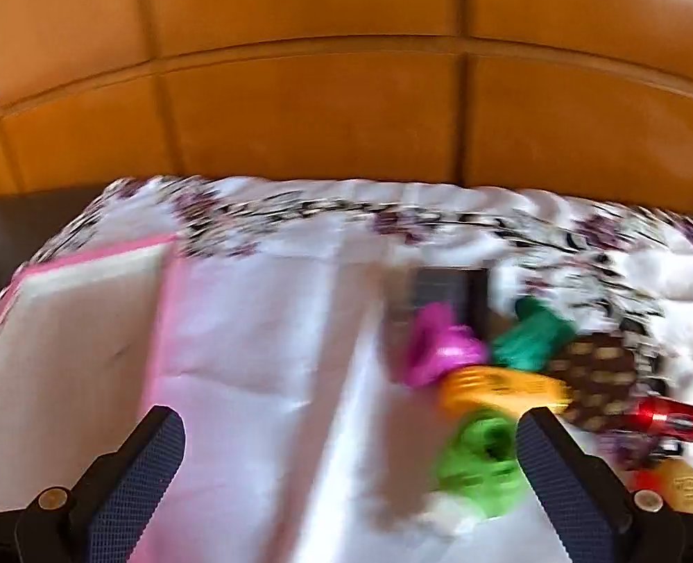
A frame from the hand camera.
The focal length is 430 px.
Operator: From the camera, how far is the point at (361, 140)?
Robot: 19.2 inches
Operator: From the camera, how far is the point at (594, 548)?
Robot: 2.4 inches
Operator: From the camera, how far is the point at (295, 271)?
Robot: 13.7 inches
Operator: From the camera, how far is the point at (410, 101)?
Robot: 17.6 inches
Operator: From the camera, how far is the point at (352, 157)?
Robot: 19.9 inches
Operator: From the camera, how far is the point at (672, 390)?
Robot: 9.1 inches
